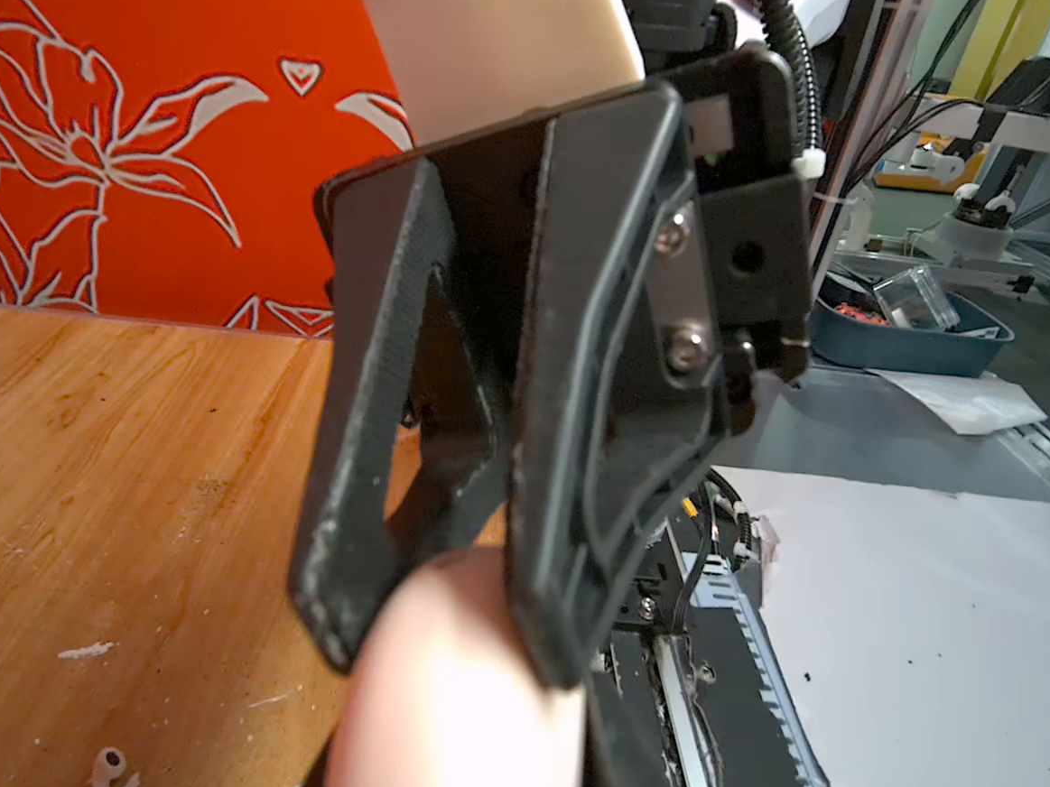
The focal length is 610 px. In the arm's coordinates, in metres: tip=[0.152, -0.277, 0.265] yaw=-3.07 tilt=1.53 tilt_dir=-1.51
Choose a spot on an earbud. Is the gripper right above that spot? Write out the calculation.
Earbud: at (107, 767)
Going straight down, the gripper lands at: (477, 703)
Error right in the image ≈ -0.169 m
Error up in the image ≈ 0.115 m (measured parallel to the ground, though from here the point appears below the landing spot)
Image right, in the arm's axes = (cos(yaw), sin(yaw)) = (cos(-3.07), sin(-3.07)) = (-0.997, -0.072)
Image up, in the arm's axes = (-sin(yaw), cos(yaw)) = (0.072, -0.997)
Move = error right × image right + error up × image up = -0.169 × (-0.997, -0.072) + 0.115 × (0.072, -0.997) = (0.177, -0.102) m
New position = tip + move = (0.152, -0.277) + (0.177, -0.102) = (0.329, -0.379) m
Length of the move = √(0.177² + (-0.102)²) = 0.204 m
Lined up (within 0.02 m)? 0.204 ≥ 0.02, so no
